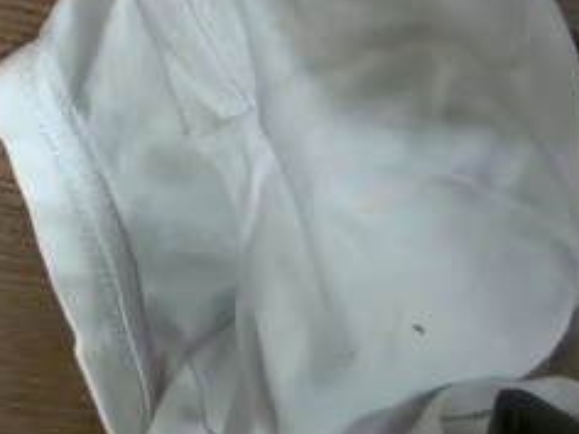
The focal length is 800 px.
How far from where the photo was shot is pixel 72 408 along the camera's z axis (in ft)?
0.700

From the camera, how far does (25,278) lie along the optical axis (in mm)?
193

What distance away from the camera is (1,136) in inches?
6.58

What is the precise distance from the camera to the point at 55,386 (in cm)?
20.9
